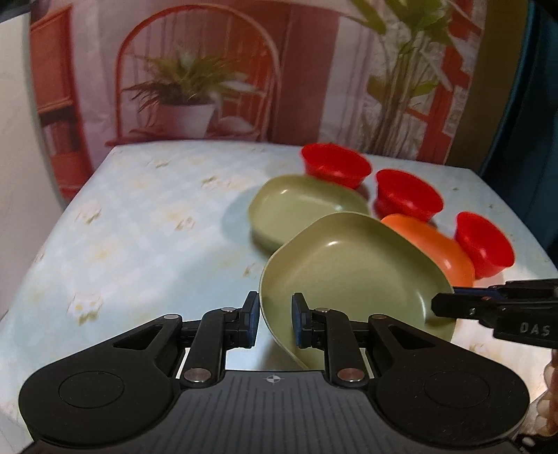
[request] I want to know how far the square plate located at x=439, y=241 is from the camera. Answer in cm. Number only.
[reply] 30.9
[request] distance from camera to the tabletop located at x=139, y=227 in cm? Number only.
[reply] 31.1
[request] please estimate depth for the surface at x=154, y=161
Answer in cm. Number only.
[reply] 44.3
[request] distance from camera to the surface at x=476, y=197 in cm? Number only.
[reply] 47.9
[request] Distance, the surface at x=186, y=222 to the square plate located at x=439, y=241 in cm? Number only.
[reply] 34.3
